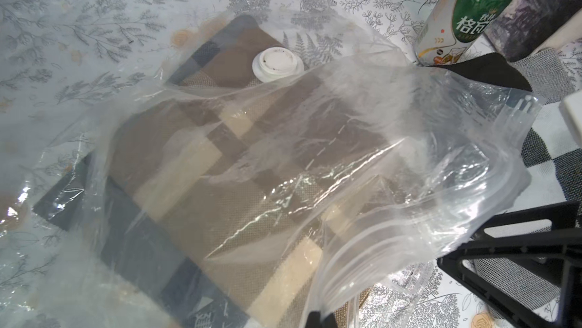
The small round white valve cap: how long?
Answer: 6.2 centimeters
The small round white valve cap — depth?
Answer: 28.8 centimeters
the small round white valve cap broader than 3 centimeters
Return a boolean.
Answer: true
